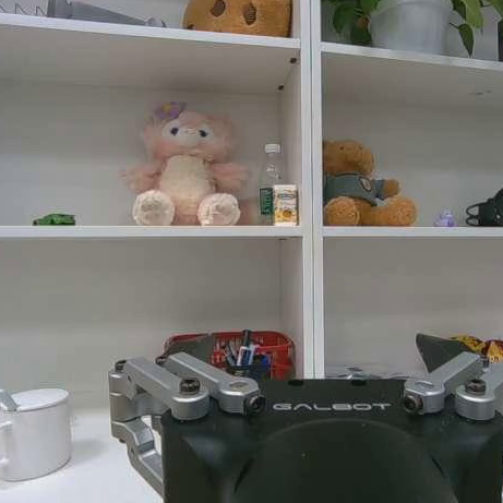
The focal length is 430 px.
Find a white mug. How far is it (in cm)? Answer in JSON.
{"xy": [32, 431], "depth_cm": 56.3}
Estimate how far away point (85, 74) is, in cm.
86.5
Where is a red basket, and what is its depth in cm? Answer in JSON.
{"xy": [232, 354], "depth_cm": 76.6}
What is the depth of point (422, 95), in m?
1.016
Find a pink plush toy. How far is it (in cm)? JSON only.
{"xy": [183, 180], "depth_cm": 82.6}
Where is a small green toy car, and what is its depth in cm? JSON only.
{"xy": [56, 220], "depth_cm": 72.4}
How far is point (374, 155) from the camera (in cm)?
106.6
